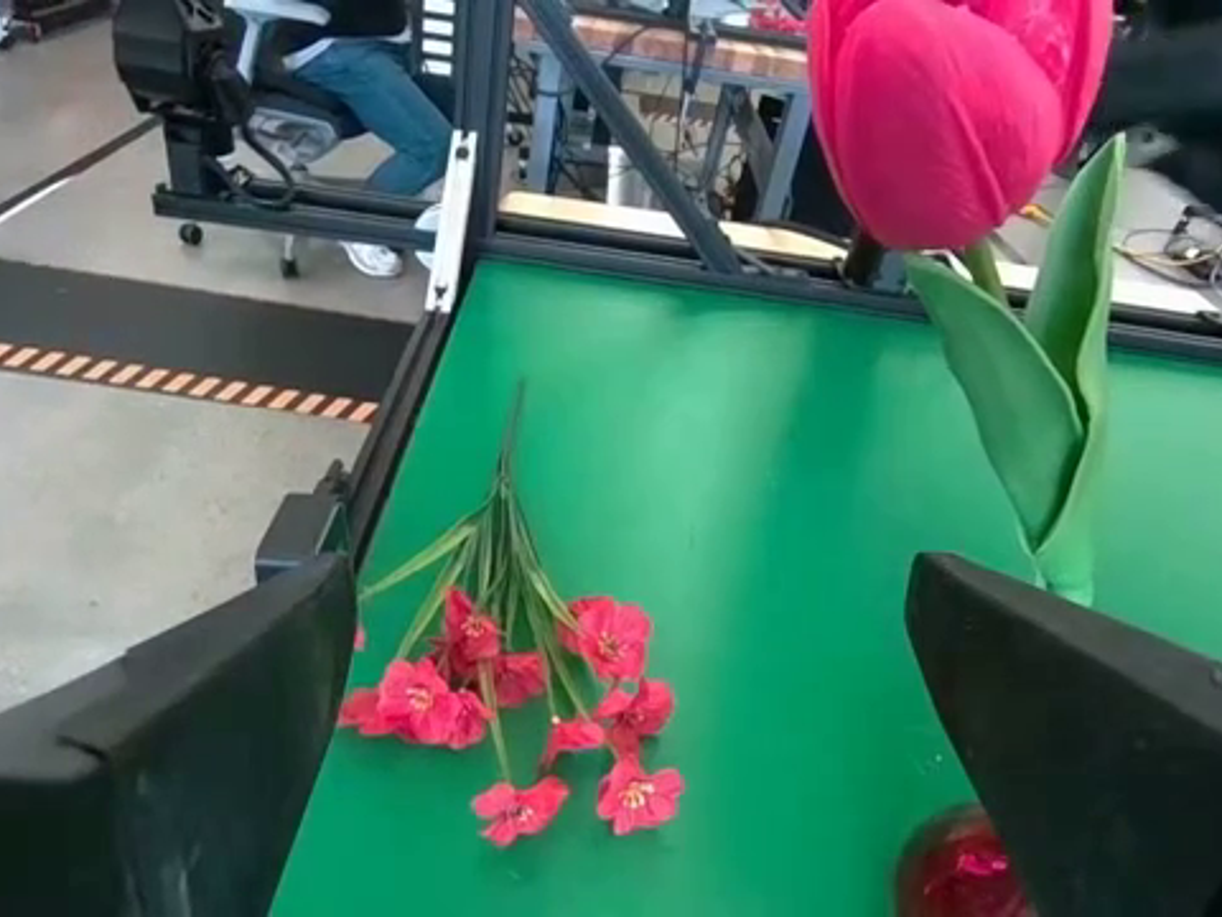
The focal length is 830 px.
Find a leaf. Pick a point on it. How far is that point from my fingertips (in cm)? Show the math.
Where the fingertips would meet: pixel (635, 601), depth: about 10.9 cm
Leaf: pixel (1019, 396), depth: about 15.7 cm
Ahead = object depth - fingertip depth = 15.7 - 10.9 = 4.8 cm
Right of the fingertips: about 7.8 cm
Down from the fingertips: about -3.1 cm
Distance = sqrt(ahead^2 + right^2 + down^2) = sqrt(4.8^2 + 7.8^2 + (-3.1)^2) = 9.7 cm
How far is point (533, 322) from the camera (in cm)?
66.0
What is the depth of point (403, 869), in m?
0.30
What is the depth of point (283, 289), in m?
2.48
